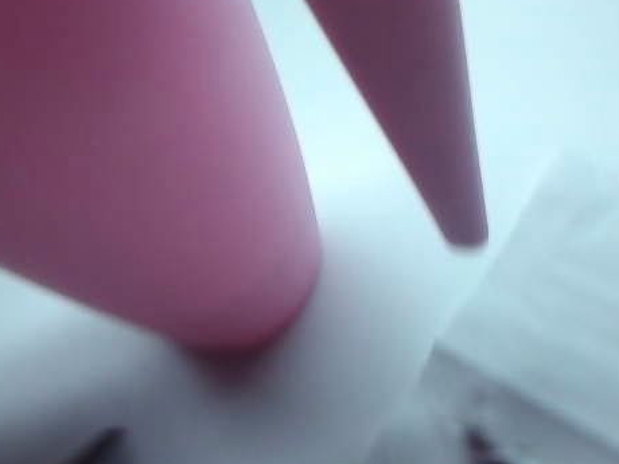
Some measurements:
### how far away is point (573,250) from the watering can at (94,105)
16.2 centimeters

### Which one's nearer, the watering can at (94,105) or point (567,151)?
the watering can at (94,105)

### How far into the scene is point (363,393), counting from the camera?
21.0 centimeters

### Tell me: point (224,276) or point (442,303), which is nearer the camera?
point (224,276)

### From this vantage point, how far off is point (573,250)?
20.7 centimeters

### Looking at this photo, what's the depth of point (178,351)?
25.6 centimeters

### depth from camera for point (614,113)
23.3 centimeters

